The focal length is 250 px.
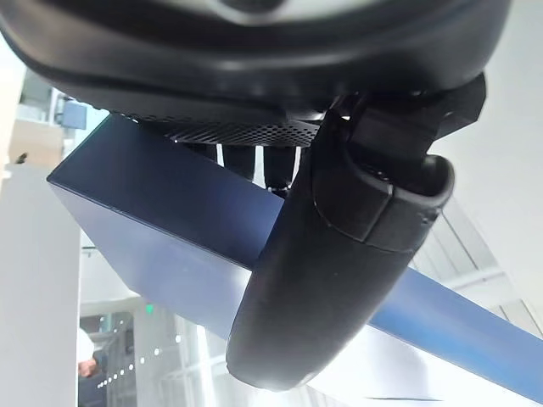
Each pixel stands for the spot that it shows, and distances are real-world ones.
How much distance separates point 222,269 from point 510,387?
0.14 m

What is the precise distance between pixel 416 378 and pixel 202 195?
0.14 metres

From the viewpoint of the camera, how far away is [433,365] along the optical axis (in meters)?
0.11

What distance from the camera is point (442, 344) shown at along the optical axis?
10.6 cm

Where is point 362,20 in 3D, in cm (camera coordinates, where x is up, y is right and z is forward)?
(2.8, 1.2, 3.6)

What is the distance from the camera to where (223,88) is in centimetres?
4.8

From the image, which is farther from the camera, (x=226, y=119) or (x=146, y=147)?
(x=146, y=147)

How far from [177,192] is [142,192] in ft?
0.04

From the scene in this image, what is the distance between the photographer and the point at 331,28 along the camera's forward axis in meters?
0.04

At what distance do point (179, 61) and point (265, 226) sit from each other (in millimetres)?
60

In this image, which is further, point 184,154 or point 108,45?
point 184,154

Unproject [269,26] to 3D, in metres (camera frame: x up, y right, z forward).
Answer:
(0.028, -0.002, 0.037)

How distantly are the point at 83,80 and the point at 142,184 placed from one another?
45 millimetres

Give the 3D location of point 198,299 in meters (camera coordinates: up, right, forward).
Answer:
(-0.048, -0.048, 0.147)

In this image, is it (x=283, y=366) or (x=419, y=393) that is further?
(x=419, y=393)

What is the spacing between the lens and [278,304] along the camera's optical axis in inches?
2.42

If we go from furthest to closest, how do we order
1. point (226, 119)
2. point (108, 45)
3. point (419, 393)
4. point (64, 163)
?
point (419, 393) > point (64, 163) > point (226, 119) > point (108, 45)

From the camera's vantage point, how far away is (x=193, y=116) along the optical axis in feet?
0.19

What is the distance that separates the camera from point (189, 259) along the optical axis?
9.7 centimetres

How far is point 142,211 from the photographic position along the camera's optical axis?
8.5 centimetres

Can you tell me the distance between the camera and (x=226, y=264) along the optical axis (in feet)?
0.30

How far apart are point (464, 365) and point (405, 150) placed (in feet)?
0.36

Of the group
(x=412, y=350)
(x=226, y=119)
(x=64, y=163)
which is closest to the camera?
(x=226, y=119)
